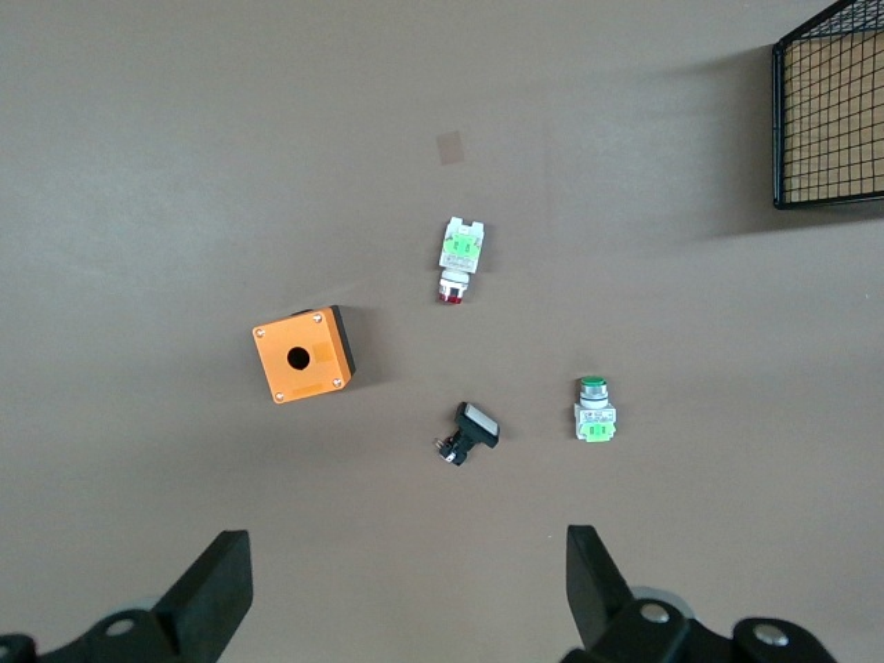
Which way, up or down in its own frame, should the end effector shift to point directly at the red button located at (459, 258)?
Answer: up
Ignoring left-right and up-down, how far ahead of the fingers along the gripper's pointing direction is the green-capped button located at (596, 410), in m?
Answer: 0.384 metres
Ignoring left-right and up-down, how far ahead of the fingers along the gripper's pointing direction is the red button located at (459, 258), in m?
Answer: 0.369 metres
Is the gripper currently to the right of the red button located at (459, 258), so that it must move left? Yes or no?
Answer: no
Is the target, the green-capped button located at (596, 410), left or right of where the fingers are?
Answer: right
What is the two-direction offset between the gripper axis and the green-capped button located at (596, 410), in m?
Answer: 0.163 metres to the right and 0.047 metres down
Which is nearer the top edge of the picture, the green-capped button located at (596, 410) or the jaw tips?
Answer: the green-capped button located at (596, 410)
